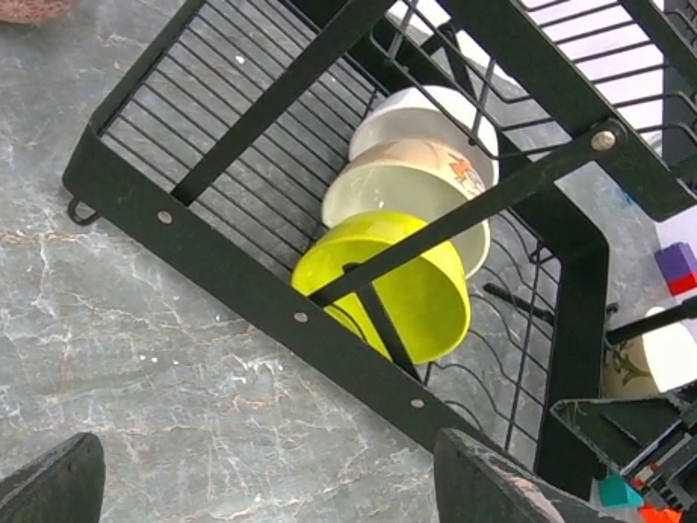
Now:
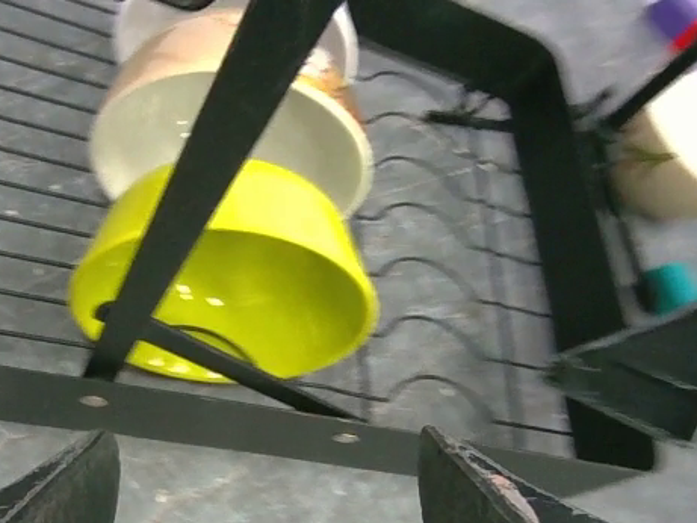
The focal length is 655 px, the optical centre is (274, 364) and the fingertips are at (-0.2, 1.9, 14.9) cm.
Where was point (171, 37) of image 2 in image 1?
[397, 146]
